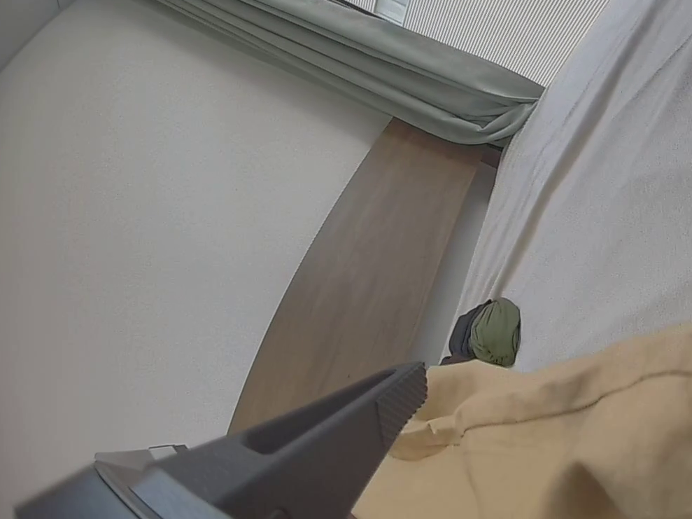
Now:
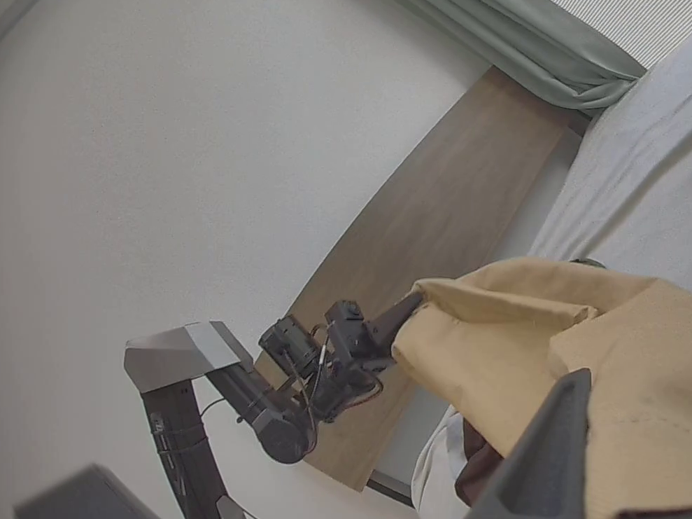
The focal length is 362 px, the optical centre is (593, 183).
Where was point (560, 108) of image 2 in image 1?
[468, 146]
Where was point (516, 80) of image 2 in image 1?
[419, 126]
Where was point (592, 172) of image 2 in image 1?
[504, 204]
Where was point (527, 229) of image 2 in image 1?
[459, 275]
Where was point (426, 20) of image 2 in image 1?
[320, 85]
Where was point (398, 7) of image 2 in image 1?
[291, 77]
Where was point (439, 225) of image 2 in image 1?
[366, 292]
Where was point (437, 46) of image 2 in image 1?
[335, 109]
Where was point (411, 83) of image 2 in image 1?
[314, 152]
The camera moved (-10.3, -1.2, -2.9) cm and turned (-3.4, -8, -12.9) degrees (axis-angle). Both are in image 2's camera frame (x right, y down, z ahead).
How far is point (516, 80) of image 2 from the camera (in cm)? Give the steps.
In image 1: (419, 126)
Lens distortion: too large to triangulate
Depth ≈ 136.3 cm
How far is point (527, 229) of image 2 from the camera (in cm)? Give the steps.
In image 1: (459, 275)
Lens distortion: too large to triangulate
Depth ≈ 122.4 cm
